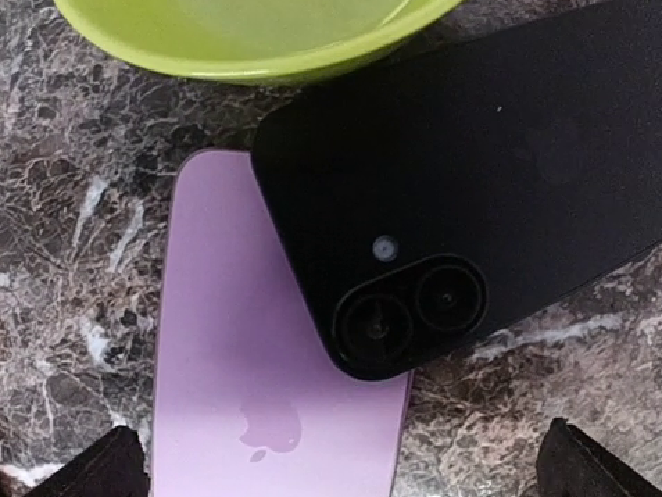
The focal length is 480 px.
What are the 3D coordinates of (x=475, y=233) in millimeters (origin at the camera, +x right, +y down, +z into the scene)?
(35, -3, 113)

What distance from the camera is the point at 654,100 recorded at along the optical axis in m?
0.112

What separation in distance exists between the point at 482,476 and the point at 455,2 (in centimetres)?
12.6

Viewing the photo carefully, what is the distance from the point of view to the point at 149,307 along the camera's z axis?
13.4cm

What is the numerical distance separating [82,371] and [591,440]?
0.470 feet

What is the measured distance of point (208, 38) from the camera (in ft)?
0.379

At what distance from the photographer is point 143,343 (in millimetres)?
134

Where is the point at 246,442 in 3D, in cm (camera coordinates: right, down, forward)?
(-2.4, 5.4, 12.5)

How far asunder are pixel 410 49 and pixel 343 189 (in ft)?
0.155

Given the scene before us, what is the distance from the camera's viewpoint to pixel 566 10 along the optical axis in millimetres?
120

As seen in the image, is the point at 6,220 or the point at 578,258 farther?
the point at 6,220

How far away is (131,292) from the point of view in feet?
0.439

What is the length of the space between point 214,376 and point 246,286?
27mm

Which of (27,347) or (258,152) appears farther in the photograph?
(27,347)

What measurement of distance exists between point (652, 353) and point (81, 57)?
0.675 feet

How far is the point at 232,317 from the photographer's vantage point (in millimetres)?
124

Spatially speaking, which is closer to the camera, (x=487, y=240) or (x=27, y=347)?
(x=487, y=240)

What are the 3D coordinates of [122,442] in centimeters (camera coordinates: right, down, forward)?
(-4.5, 4.3, 9.2)

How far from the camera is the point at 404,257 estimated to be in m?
0.113

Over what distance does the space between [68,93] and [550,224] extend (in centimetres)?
15.1

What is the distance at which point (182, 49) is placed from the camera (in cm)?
9.6
